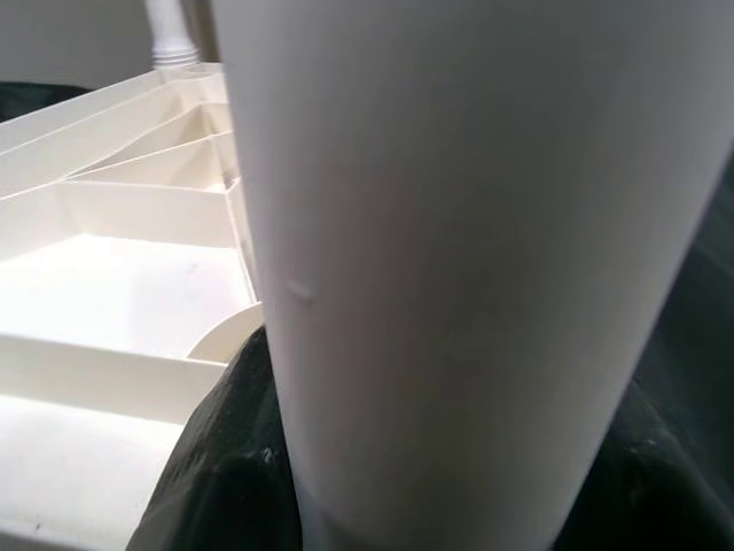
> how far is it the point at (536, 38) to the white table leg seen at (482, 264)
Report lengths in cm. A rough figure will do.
2 cm
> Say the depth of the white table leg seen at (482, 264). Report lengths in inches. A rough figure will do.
2 in
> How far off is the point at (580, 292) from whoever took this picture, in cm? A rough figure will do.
5 cm
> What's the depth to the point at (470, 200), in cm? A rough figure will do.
5 cm
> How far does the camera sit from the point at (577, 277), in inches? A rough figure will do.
2 in
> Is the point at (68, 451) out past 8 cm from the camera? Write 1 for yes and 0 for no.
1
